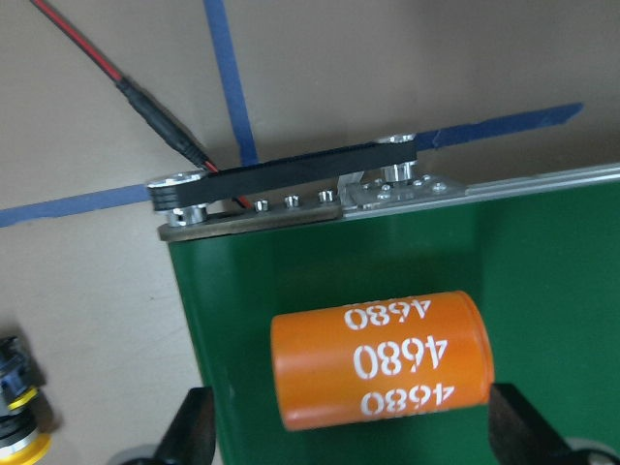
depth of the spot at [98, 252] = 27 centimeters
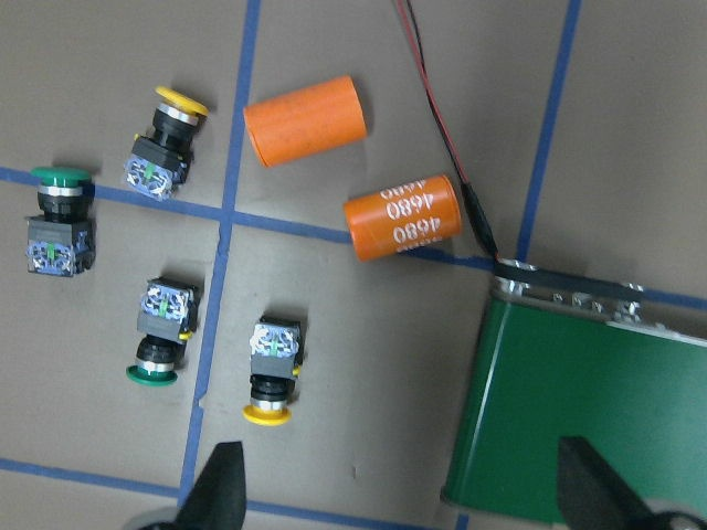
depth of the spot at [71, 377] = 42 centimeters
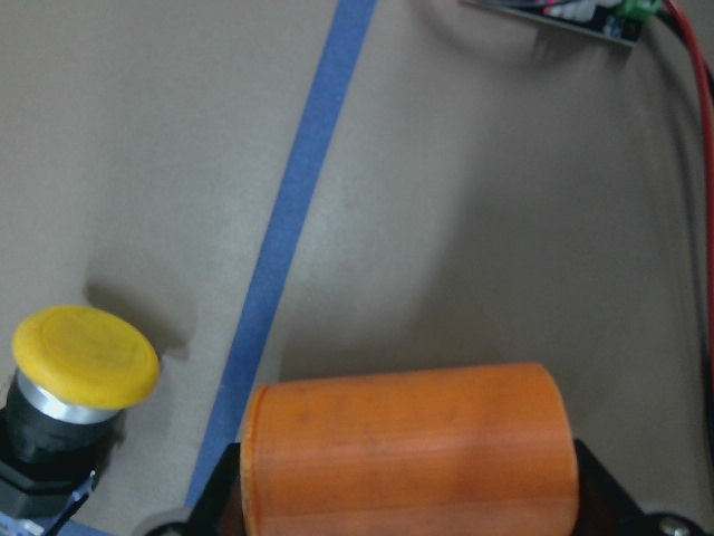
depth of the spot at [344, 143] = 15 centimeters
